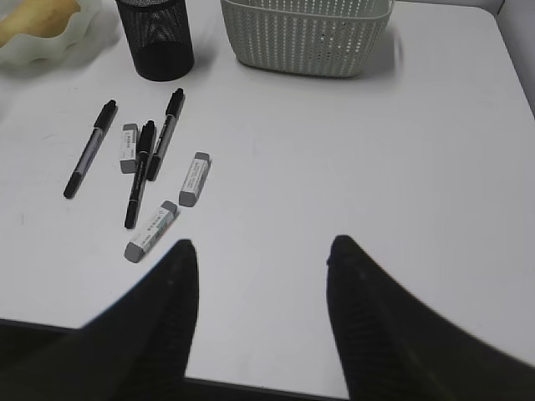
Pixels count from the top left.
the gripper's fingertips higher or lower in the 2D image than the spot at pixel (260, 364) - Higher.
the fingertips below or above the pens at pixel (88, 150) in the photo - Below.
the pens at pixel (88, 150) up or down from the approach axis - Down.
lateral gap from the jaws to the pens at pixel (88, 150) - 18 cm left.
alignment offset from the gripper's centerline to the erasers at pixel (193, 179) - 6 cm left, 9 cm down.
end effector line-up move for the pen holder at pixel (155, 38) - 11 cm left, 3 cm up.
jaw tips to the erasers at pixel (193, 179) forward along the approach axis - 27 cm.
